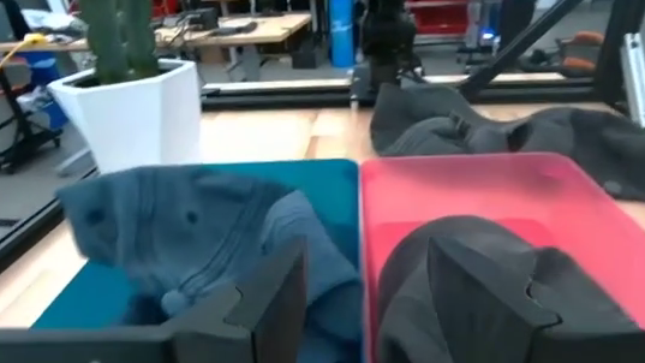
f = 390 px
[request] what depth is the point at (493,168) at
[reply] 0.369 metres.
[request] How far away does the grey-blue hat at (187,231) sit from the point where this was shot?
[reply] That's 0.256 metres.
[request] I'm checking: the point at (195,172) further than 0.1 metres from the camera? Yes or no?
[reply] yes
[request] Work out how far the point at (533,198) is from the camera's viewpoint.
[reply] Somewhere near 0.377 metres.
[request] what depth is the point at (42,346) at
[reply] Approximately 0.035 metres.
